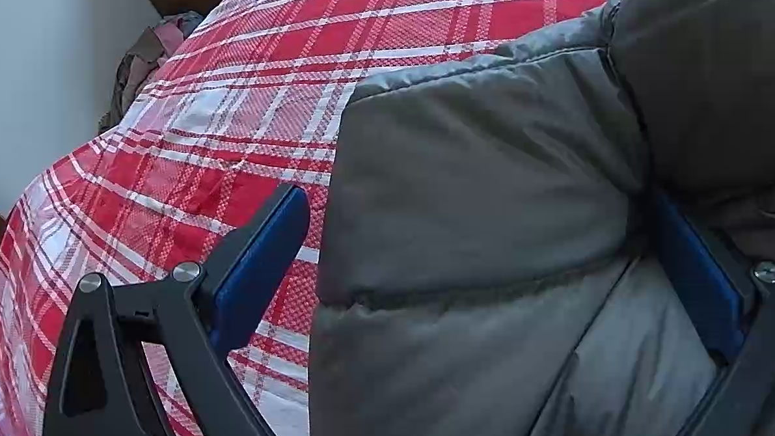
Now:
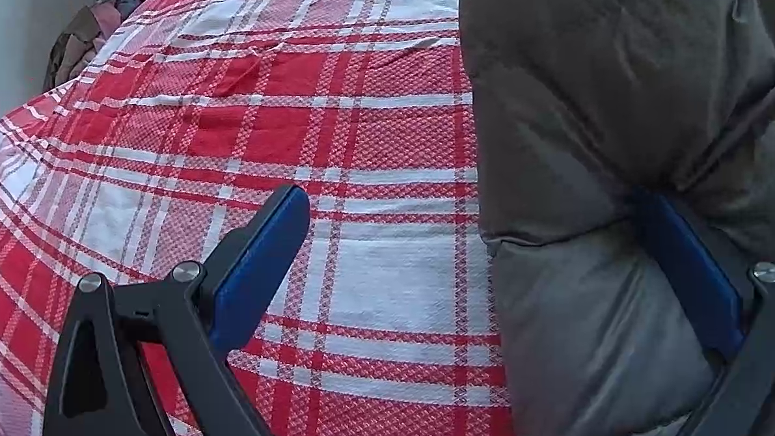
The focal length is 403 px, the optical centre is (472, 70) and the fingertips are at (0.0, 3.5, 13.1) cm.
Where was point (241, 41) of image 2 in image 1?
[214, 148]
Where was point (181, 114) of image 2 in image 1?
[163, 224]
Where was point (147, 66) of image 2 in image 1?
[146, 157]
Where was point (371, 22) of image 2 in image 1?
[324, 143]
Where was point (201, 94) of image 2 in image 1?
[178, 206]
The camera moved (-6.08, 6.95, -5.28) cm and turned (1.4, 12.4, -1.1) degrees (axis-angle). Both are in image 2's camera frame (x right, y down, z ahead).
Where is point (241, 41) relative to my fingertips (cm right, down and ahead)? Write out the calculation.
In image 1: (214, 148)
Lens distortion: too large to triangulate
Depth by eye ~ 22.8 cm
Right of the camera ~ -14.9 cm
Down from the camera ~ -1.9 cm
From the fingertips = (right, down, depth) - fingertips = (-14.9, -1.9, 22.8) - (0.0, 3.5, 13.1) = (-14.9, -5.4, 9.7) cm
Between the fingers? no
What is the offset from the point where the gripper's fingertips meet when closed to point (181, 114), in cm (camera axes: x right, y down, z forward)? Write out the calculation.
In image 1: (163, 224)
Lens distortion: too large to triangulate
Depth by eye ~ 18.5 cm
Right of the camera ~ -16.6 cm
Down from the camera ~ 2.5 cm
From the fingertips = (right, down, depth) - fingertips = (-16.6, 2.5, 18.5) - (0.0, 3.5, 13.1) = (-16.6, -1.0, 5.4) cm
Between the fingers? no
